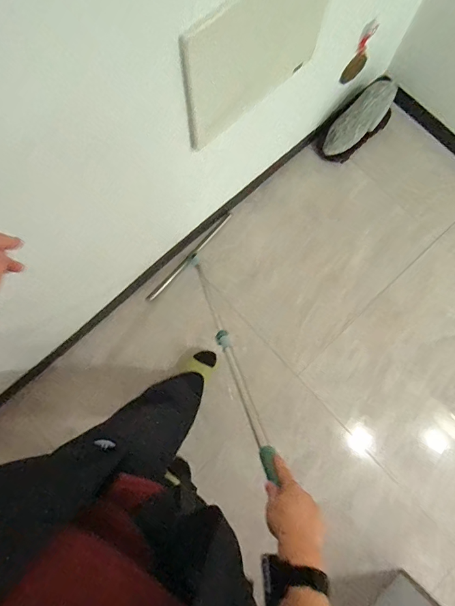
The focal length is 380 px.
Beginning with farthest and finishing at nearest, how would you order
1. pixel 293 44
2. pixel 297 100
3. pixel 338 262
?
pixel 338 262, pixel 297 100, pixel 293 44

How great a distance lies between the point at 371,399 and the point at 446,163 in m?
1.007

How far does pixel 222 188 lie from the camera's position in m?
1.359

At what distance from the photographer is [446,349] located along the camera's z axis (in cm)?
135.0

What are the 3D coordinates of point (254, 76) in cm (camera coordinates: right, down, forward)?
(6.5, -54.1, 90.3)

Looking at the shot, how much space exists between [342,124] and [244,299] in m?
0.750

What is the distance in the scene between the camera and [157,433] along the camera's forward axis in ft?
3.098

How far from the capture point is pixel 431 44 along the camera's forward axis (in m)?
1.446

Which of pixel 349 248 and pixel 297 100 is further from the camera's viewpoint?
pixel 349 248

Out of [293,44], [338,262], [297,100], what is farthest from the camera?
[338,262]

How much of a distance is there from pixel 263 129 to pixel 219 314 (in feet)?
2.180

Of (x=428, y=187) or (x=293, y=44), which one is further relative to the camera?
(x=428, y=187)

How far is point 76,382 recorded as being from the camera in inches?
53.40

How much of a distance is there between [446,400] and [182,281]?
1036mm

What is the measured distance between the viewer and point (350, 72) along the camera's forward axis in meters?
1.287

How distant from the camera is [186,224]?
53.65 inches

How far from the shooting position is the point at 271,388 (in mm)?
1372

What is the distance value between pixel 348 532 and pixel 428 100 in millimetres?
1661

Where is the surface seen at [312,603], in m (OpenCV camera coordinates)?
(0.092, 0.325, 0.408)

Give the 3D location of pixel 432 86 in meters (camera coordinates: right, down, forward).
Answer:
(0.813, -0.857, 1.497)

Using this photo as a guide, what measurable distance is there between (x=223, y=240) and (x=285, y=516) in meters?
1.099

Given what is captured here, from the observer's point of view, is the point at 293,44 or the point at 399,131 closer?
the point at 293,44

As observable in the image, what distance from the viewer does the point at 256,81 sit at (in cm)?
92.4
